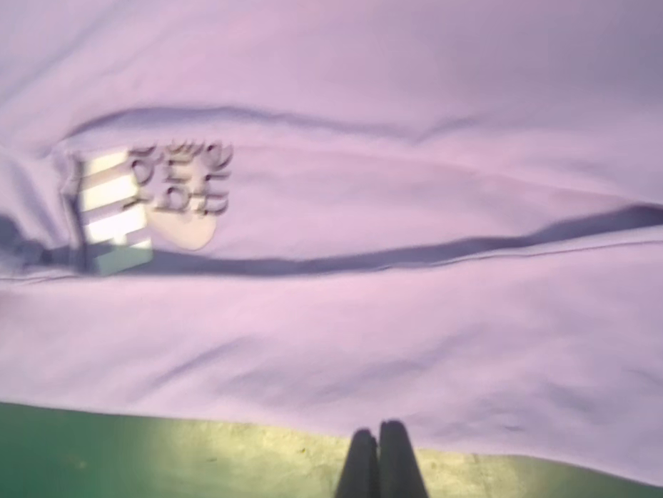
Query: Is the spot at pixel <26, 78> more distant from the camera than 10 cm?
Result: yep
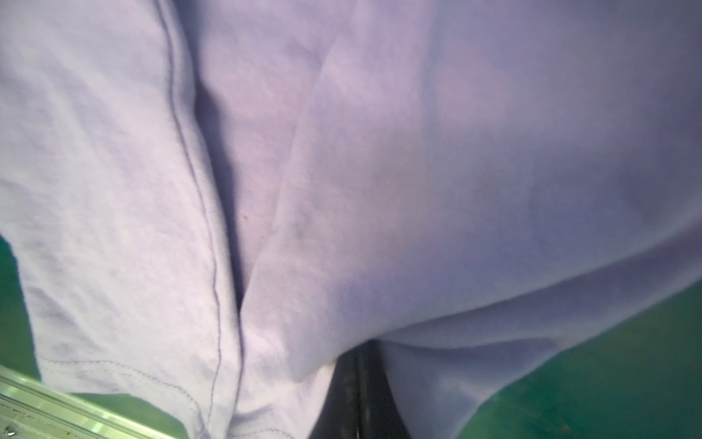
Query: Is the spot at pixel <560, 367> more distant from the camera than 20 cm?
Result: nope
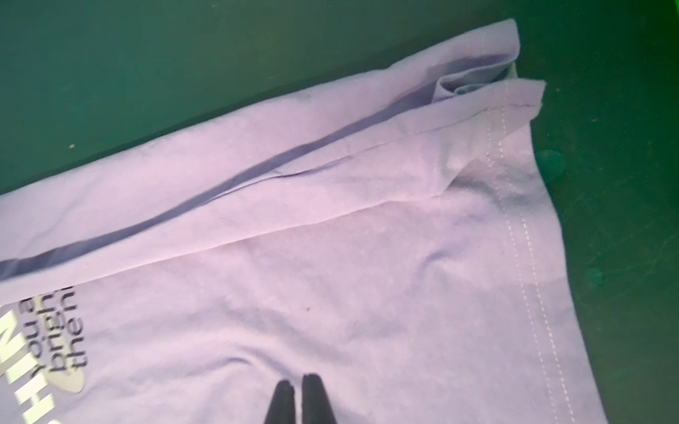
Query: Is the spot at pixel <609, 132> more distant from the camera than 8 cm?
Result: yep
